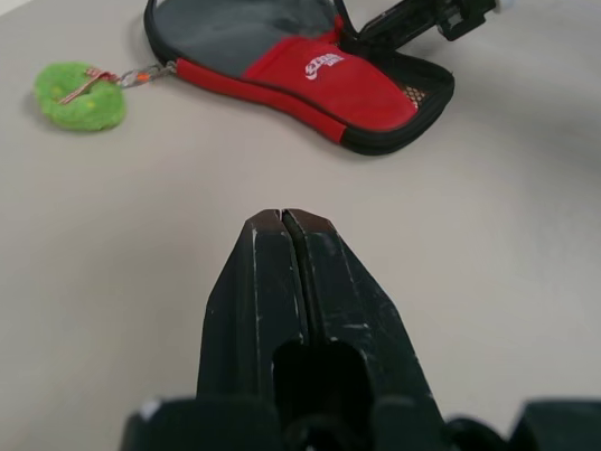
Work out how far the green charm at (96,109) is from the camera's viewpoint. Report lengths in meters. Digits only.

0.312

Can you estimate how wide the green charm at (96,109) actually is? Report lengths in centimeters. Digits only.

6.2

